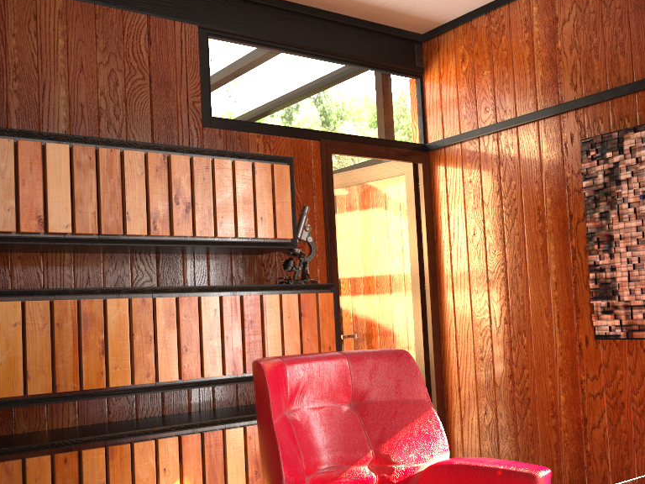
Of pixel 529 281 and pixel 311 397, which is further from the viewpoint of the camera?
pixel 529 281

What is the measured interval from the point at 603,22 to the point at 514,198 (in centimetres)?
86

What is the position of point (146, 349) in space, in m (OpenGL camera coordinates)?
(-0.64, -0.39, -2.66)

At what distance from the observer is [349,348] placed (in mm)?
4397

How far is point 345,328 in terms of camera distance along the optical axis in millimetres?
4425

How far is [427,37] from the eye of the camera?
4.13 metres

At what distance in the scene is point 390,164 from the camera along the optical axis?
424 cm

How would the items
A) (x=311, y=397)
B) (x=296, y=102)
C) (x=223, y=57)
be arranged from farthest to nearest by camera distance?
(x=296, y=102)
(x=223, y=57)
(x=311, y=397)

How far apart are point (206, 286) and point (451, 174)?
1687mm

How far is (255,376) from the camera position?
77.9 inches

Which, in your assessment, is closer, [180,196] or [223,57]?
[180,196]

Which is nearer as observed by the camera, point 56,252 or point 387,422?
point 387,422

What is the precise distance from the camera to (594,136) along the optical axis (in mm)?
3287

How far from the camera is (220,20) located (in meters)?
3.39

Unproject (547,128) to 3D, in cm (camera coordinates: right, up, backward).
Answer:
(104, 52, -353)

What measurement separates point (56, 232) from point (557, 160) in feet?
7.33

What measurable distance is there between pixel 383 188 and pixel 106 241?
2010 millimetres

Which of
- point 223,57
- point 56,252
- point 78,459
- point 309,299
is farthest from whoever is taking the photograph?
point 223,57

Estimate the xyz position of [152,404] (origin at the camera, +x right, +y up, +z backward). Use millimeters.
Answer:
(-693, -662, -2983)

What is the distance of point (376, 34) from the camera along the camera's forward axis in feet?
13.1

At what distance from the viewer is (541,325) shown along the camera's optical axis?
353cm

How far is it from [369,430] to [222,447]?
82 centimetres

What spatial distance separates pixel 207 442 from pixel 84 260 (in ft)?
2.80
